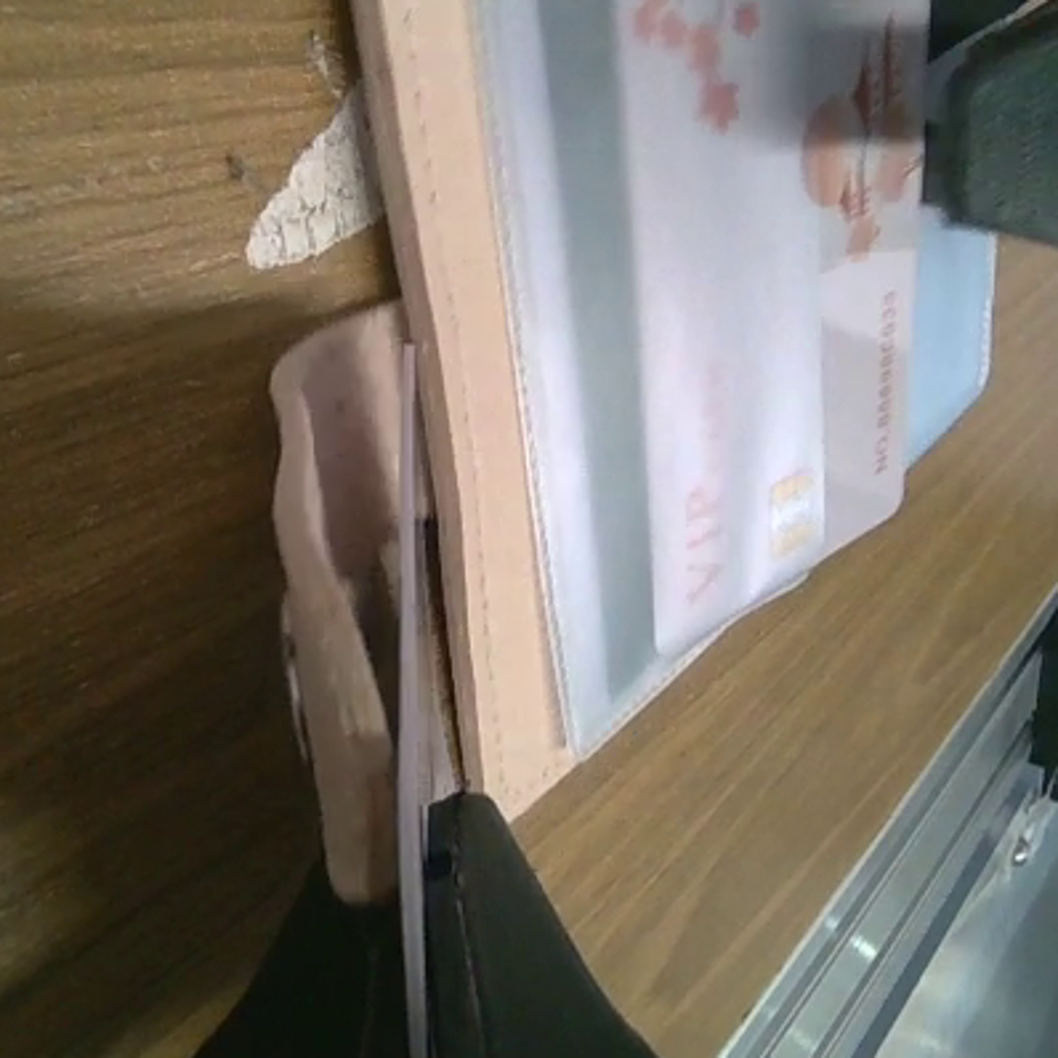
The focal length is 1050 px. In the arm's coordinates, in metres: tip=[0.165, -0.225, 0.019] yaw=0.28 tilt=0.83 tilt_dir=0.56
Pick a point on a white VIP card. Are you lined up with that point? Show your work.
White VIP card: at (772, 43)
Going straight down, the gripper lands at: (329, 809)
Gap right in the picture ≈ 0.056 m
Gap up in the picture ≈ 0.075 m
Picture right, in the arm's axes = (cos(yaw), sin(yaw)) = (cos(0.28), sin(0.28)) = (0.961, 0.276)
Picture up, in the arm's axes = (-sin(yaw), cos(yaw)) = (-0.276, 0.961)
Move = gap right × picture right + gap up × picture up = 0.056 × (0.961, 0.276) + 0.075 × (-0.276, 0.961) = (0.033, 0.088) m
Goal = tip + move = (0.165, -0.225) + (0.033, 0.088) = (0.198, -0.137) m
Length of the move = √(0.033² + 0.088²) = 0.094 m
Lined up (within 0.02 m)? 0.094 ≥ 0.02, so no
